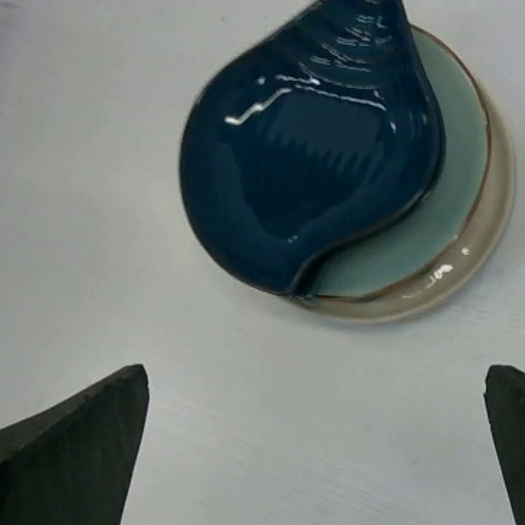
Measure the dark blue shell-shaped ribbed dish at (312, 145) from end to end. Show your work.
True size ~ 17.2 cm
Opposite edges: (194, 230), (422, 67)
Apparent size = sqrt((422 - 194)**2 + (230 - 67)**2) = 280 px
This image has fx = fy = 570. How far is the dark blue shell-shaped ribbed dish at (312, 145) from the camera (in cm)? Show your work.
Depth = focal length * true size / apparent size = 570 * 17.2 / 280 = 35.0 cm
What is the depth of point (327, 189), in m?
0.344
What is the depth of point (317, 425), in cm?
41.1
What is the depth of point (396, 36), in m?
0.344
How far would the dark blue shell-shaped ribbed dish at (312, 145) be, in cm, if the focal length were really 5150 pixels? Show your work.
Depth = focal length * true size / apparent size = 5150 * 17.2 / 280 = 316.4 cm
